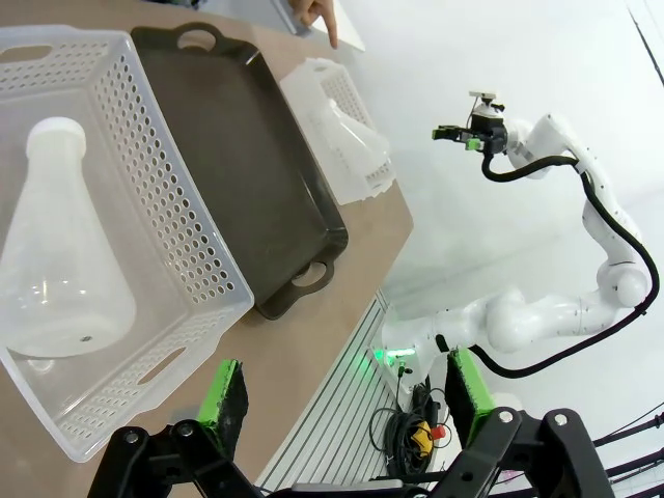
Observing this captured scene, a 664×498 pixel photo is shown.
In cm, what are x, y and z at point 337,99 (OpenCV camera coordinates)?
(1.5, -35.4, 80.9)

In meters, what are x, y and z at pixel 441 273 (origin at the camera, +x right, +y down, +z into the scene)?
(0.594, 0.103, 1.963)

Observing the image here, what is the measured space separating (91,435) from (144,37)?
1.386 ft

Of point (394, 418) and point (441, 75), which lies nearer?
point (394, 418)

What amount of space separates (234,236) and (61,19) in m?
0.338

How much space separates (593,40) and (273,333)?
158.8cm

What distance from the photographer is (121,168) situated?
0.315 metres

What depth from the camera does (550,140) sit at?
707 mm

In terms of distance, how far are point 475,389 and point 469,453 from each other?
3.3cm

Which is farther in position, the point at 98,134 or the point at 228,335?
the point at 228,335

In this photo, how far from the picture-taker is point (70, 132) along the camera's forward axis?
224 millimetres

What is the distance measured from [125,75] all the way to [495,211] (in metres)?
1.713

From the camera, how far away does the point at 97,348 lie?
220 millimetres

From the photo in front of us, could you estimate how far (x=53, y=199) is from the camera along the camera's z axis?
0.193 metres

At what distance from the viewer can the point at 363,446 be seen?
794mm

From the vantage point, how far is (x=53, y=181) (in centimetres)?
20.0

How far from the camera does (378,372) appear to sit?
0.954 meters

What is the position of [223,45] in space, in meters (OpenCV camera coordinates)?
(-0.167, -0.325, 0.506)

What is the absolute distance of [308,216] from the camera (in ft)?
1.933

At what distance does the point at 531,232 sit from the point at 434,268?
551 millimetres

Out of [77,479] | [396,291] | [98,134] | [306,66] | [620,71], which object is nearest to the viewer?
[77,479]

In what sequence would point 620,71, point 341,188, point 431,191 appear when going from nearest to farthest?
point 341,188, point 620,71, point 431,191
